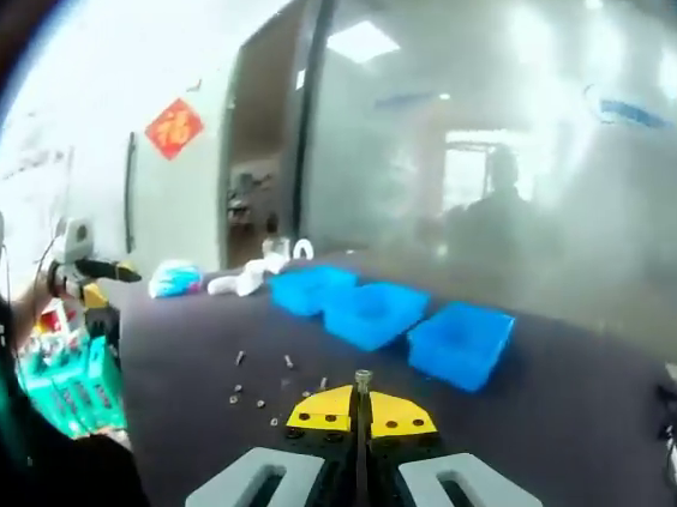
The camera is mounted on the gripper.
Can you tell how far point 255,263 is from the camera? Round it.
Approx. 72 centimetres
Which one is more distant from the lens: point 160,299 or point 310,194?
Point 310,194
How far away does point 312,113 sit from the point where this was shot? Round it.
Approx. 89 centimetres
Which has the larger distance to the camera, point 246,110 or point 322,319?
Point 246,110
